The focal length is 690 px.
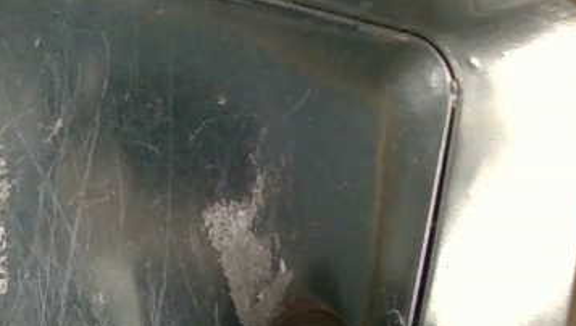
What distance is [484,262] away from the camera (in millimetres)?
115

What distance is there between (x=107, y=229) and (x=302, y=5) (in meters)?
0.05

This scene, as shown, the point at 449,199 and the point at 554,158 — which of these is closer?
the point at 554,158

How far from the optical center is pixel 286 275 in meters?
0.13

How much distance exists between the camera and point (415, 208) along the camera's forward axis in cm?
13.4

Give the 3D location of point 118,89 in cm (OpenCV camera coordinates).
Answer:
(-3.0, -1.3, 12.1)

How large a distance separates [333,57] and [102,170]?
4.7 cm

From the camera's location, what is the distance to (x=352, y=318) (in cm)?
13.2

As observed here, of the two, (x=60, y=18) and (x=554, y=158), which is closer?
(x=554, y=158)

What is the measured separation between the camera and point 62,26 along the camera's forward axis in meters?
0.12

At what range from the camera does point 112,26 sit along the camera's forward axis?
12.1 centimetres

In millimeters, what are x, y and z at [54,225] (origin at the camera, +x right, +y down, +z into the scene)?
(-41, 11, 120)

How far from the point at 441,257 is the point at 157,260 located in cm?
5.2

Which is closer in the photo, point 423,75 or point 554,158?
point 554,158

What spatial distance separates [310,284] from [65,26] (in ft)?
0.21

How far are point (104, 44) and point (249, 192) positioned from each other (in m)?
0.04

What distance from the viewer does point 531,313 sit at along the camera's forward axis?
0.10 metres

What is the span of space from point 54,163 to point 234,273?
38 millimetres

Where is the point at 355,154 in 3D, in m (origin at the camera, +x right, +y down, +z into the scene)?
(0.013, -0.002, 0.131)

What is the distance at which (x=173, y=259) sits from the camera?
0.409 ft

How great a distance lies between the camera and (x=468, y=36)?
120mm
